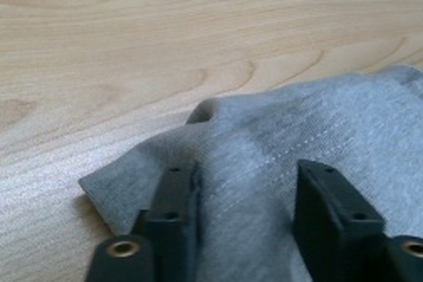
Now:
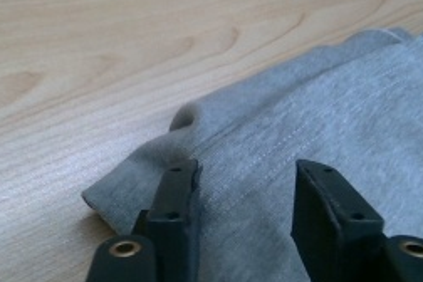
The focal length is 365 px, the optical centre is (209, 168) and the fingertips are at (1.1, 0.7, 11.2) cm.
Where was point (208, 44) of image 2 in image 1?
[223, 78]
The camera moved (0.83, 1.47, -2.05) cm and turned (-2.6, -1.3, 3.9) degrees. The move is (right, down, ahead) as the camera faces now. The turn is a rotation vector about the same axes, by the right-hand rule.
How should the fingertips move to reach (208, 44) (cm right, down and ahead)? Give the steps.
Same point in image 1: (223, 78)
Lens distortion: small
Corrected for the turn = (223, 78) rotated by (2.6, 1.3, -3.9) degrees = (225, 59)
Disparity in x = 225 - 208 = 17 px
Pixels from centre = 225 - 209 = 16 px
Depth = (focal length * move right - pixels from centre * move ahead) / disparity = (365 * 0.83 - 16 * (-2.05)) / 17 = (302.95 - (-32.8)) / 17 = 335.75 / 17 = 19.8 cm
Right of the camera = (x - centre x) * depth / focal length = (208 - 209) * 19.8 / 365 = -0.1 cm
Down from the camera = (y - centre y) * depth / focal length = (44 - 168) * 19.8 / 365 = -6.7 cm
From the fingertips = (right, down, depth) - fingertips = (-0.1, -6.7, 19.8) - (1.1, 0.7, 11.2) = (-1.2, -7.4, 8.6) cm
Would the fingertips close on that exact spot? no
